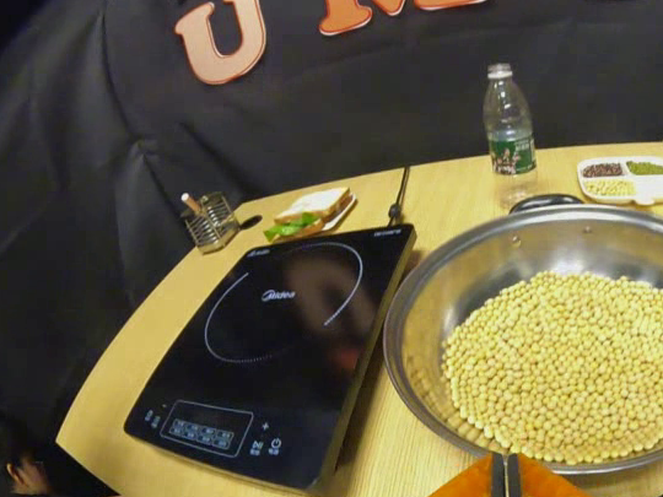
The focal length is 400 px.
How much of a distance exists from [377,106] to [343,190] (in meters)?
0.265

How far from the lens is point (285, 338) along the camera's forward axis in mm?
326

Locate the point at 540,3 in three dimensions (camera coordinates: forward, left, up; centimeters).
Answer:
(54.2, -31.9, 55.8)

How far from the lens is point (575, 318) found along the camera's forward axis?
0.789 feet

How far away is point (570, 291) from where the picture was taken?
0.264m

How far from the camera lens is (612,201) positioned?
0.391 meters

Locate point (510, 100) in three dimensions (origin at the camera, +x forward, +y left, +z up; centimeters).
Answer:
(40.7, -19.4, 21.0)

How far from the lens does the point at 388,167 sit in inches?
34.82

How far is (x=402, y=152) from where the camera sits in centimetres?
84.7

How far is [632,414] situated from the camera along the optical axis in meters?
0.157

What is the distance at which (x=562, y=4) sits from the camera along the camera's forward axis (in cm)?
52.4

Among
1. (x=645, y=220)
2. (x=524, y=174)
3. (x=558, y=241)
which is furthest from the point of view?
(x=524, y=174)

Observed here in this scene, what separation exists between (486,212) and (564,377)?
334 millimetres

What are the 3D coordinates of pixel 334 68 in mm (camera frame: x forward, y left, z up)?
(776, 33, 435)

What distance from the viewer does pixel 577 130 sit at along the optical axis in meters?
0.669

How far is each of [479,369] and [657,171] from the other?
0.458 metres

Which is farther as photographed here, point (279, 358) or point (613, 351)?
point (279, 358)

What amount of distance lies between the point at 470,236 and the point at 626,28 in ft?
2.187

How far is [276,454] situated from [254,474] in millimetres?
23

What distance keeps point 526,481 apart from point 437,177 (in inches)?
25.56

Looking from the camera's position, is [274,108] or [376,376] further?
[274,108]

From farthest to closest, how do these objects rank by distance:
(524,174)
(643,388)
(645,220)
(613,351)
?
(524,174)
(645,220)
(613,351)
(643,388)
